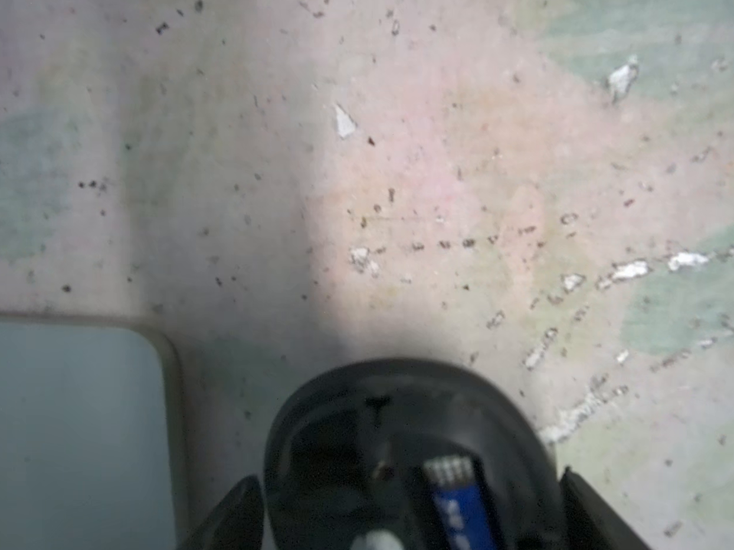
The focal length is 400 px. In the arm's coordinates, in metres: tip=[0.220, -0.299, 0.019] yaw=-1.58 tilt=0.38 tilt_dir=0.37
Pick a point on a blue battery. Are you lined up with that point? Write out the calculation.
Blue battery: pixel (465, 520)
Going straight down, the gripper lands at: (409, 480)
Offset right in the image ≈ 0.013 m
Offset up in the image ≈ 0.003 m
Image right, in the arm's axes = (cos(yaw), sin(yaw)) = (cos(-1.58), sin(-1.58)) = (-0.009, -1.000)
Image up, in the arm's axes = (-sin(yaw), cos(yaw)) = (1.000, -0.009)
Move = offset right × image right + offset up × image up = 0.013 × (-0.009, -1.000) + 0.003 × (1.000, -0.009) = (0.003, -0.013) m
Target = tip + move = (0.220, -0.299) + (0.003, -0.013) = (0.223, -0.312) m
Distance to move = √(0.003² + (-0.013)²) = 0.013 m
Lined up (within 0.02 m)? 0.013 < 0.02, so yes
